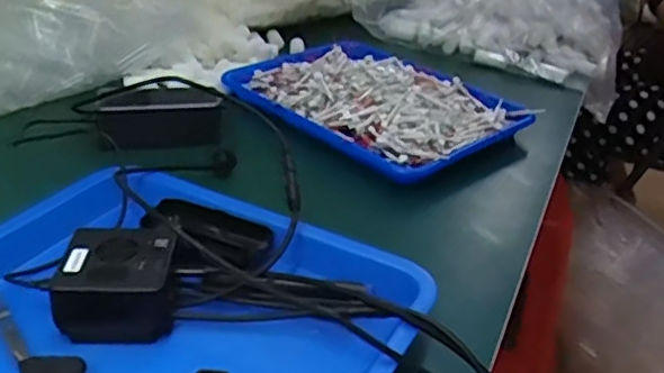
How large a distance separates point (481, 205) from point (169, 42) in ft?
1.56

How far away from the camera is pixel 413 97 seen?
0.76 metres

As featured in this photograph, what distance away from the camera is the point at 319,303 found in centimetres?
47.8

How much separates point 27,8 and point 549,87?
689 mm

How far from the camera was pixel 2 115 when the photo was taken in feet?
2.48

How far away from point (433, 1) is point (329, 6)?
17.7cm

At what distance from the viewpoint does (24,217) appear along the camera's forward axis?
52.7 cm

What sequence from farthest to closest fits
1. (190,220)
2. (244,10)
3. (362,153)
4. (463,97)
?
(244,10)
(463,97)
(362,153)
(190,220)

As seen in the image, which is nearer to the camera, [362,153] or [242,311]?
[242,311]

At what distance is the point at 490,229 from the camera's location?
60.4cm

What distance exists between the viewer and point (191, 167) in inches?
27.09

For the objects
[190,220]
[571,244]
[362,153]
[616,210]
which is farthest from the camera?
[616,210]

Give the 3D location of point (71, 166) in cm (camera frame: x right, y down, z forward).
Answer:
(-27.6, -2.1, 69.9)

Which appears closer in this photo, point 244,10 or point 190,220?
point 190,220

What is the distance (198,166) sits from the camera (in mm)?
685

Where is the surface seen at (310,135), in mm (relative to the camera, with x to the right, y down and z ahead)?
(-24, -57, 730)

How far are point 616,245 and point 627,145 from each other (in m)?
0.40

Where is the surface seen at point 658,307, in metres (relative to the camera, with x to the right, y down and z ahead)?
(0.650, 0.241, 1.311)

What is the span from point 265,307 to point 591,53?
73.8 centimetres

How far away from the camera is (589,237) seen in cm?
125.4

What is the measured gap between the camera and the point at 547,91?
0.94 meters

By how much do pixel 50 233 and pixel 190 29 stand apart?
442mm

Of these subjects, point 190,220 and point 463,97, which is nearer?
point 190,220
